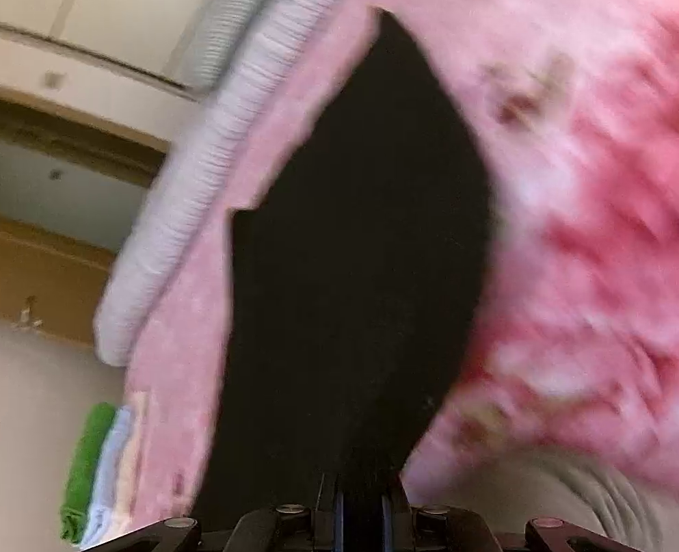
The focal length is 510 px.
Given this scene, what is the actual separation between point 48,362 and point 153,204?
134.0 cm

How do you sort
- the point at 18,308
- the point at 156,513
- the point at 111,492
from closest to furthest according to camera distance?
the point at 156,513, the point at 111,492, the point at 18,308

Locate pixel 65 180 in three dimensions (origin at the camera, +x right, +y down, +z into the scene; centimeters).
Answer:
(-206.0, -80.0, 343.9)

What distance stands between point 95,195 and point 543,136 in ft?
12.742

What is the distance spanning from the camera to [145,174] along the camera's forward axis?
3.714 metres

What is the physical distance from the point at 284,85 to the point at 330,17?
16.6 centimetres

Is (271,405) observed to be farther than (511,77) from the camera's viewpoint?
Yes

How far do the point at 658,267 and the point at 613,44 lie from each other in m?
0.159

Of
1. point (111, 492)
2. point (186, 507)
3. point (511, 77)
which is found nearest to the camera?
point (511, 77)

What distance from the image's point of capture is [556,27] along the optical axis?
0.327m

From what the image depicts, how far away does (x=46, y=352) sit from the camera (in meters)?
2.192

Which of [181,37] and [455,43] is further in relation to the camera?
[181,37]

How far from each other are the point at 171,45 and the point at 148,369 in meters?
1.701

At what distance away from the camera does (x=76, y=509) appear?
847mm

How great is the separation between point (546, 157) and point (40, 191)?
4.008 meters

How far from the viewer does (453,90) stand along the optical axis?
42.5cm

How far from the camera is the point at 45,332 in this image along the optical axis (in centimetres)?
208.7

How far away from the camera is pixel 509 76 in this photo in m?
0.358

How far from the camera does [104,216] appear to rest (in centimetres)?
370.5

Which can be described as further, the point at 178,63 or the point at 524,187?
the point at 178,63

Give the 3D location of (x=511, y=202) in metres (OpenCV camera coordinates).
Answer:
(0.105, -0.048, 0.303)

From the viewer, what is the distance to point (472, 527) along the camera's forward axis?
83 mm

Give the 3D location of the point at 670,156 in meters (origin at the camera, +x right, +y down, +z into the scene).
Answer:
(0.162, -0.067, 0.212)
